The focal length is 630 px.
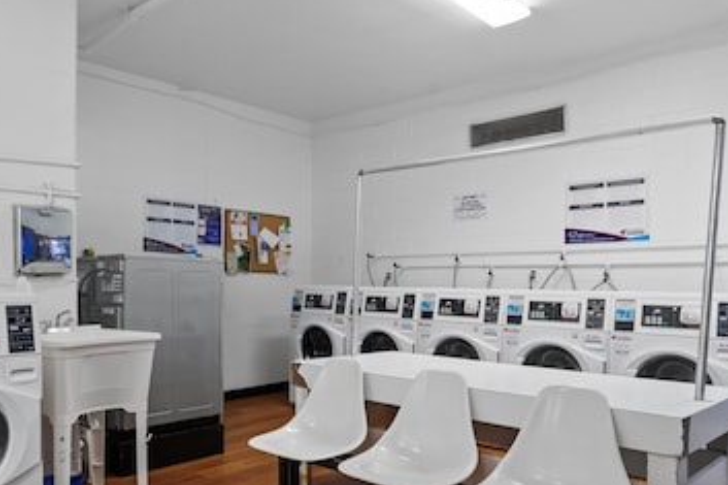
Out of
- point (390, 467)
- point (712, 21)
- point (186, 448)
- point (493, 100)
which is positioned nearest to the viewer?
point (390, 467)

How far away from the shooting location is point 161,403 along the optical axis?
371cm

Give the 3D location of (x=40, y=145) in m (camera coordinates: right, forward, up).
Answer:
(-1.65, 3.02, 0.50)

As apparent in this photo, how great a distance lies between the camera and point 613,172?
4969mm

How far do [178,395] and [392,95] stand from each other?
10.8 feet

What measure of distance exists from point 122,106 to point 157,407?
2471mm

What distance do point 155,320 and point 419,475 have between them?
208 centimetres

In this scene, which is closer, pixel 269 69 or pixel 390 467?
pixel 390 467

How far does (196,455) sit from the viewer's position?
377 centimetres

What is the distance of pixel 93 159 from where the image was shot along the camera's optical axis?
4.58 metres

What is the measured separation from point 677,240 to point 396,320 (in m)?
1.95

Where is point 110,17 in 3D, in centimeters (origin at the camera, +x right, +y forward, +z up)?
(-160, 382, 141)

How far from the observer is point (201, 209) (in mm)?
5430

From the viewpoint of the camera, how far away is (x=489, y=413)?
97.9 inches

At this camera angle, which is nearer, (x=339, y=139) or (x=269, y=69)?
(x=269, y=69)

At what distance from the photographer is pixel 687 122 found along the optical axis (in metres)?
2.56

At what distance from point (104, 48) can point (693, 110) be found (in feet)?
13.3

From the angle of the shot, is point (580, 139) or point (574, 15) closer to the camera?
point (580, 139)

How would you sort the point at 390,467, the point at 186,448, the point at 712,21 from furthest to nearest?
the point at 712,21 → the point at 186,448 → the point at 390,467

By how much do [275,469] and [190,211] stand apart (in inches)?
100

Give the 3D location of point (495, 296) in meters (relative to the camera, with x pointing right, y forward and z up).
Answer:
(0.87, 4.47, -0.38)

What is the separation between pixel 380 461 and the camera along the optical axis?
250 centimetres

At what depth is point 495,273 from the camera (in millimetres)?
5386
